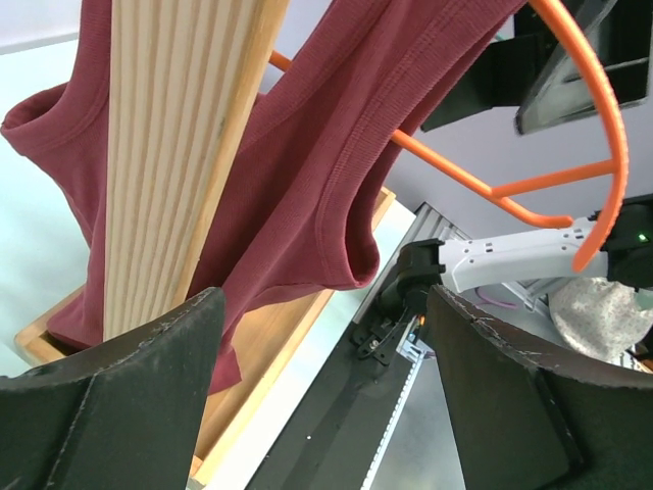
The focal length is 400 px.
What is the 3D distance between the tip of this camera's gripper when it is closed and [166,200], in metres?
0.073

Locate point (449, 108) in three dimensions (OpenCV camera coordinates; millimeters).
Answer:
(95, -110, 314)

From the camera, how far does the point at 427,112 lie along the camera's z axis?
20.3 cm

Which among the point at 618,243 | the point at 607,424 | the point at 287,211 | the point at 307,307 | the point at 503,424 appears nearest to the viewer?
the point at 607,424

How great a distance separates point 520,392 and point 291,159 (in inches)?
6.95

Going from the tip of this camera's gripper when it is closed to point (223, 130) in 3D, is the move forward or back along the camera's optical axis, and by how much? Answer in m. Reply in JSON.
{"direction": "back", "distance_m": 0.023}

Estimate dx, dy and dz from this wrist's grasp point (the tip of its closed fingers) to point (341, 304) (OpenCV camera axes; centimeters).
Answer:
(2.0, 7.3, 49.0)

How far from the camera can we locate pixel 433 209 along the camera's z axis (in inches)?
34.93

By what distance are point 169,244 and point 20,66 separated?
0.680 metres

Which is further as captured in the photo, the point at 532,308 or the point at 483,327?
the point at 532,308

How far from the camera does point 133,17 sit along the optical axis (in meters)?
0.114

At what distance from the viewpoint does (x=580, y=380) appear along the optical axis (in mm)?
63

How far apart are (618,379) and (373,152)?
0.156 metres

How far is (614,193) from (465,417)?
15.5cm

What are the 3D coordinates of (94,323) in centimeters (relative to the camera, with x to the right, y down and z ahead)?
(-19.5, 6.2, 32.7)

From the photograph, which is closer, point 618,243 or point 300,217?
point 300,217

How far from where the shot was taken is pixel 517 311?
814 millimetres

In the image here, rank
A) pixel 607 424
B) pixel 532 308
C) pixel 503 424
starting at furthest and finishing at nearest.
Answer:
pixel 532 308 → pixel 503 424 → pixel 607 424

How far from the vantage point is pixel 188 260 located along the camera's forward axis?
18.2 centimetres

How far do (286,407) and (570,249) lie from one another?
400 millimetres

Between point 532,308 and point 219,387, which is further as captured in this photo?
point 532,308

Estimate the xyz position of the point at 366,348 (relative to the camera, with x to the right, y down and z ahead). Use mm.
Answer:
(55, 152, 603)

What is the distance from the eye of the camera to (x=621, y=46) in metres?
0.229

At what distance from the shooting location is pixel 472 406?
0.106m

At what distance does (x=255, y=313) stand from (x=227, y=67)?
482mm

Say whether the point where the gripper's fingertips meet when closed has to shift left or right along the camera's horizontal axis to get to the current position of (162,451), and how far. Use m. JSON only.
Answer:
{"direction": "left", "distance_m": 0.038}

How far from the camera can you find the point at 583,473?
0.065 metres
